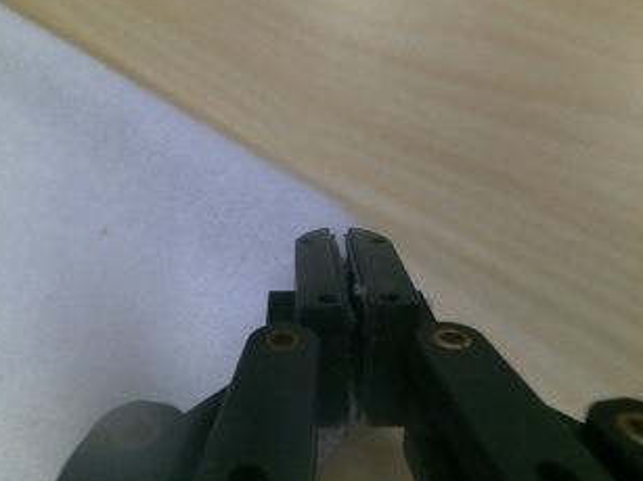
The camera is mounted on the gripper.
Estimate depth: the point at (528, 63). Give it in millimeters. Answer: 157
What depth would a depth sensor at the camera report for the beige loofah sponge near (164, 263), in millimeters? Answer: No beige loofah sponge in view.
